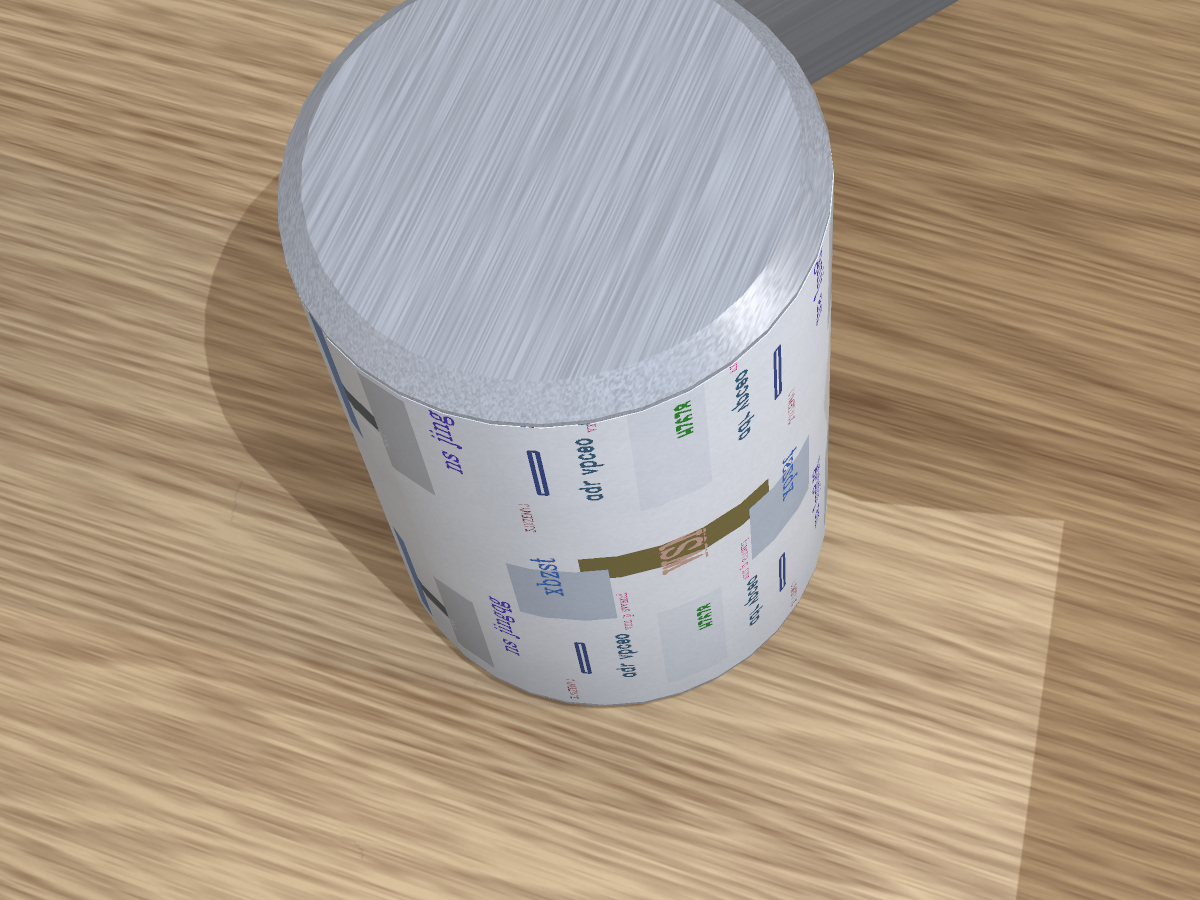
What is the distance between the camera and the can at (578, 325)?
Answer:
Roughly 28.0 centimeters
depth of point (379, 3) relative to point (595, 104), how much more
Answer:
Roughly 15.0 centimeters
Point (807, 825) vs point (780, 285): is the first one farther from the camera?
Answer:
Yes
Determine whether point (610, 297) is positioned at a distance of less than 40 centimeters from the camera.
Answer:
Yes
